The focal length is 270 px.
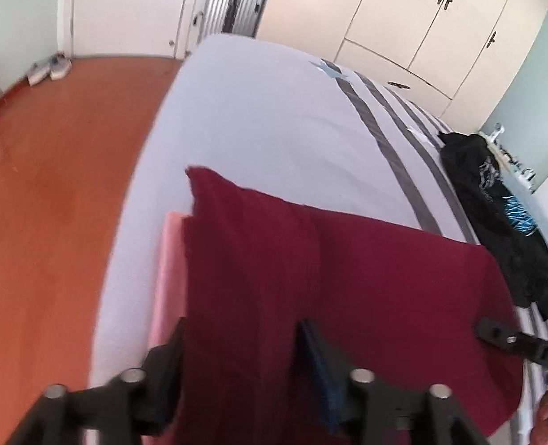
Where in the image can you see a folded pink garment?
[167,280]

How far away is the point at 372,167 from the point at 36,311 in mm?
759

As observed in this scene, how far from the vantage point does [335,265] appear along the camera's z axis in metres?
0.151

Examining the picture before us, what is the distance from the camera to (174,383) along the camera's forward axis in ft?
0.231

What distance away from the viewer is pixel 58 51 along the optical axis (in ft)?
3.797

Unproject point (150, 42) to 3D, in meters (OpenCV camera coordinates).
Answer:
(-0.748, -1.192, 1.344)

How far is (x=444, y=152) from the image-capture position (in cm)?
48.0

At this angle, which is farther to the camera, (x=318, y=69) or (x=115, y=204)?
(x=115, y=204)

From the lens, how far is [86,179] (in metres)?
0.728

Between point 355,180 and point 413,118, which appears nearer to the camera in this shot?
point 355,180

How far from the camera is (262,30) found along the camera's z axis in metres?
0.994

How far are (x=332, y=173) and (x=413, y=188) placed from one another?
5.62 inches

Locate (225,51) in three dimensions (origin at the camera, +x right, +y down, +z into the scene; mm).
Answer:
(-84, -332, 443)

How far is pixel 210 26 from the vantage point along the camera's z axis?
1.040m

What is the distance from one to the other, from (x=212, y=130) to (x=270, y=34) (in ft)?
3.498

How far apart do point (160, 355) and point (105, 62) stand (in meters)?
1.928

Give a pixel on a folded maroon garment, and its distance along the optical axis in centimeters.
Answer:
(343, 280), 14.9 centimeters

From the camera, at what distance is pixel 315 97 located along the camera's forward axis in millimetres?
408

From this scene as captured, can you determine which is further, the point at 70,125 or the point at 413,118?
the point at 70,125
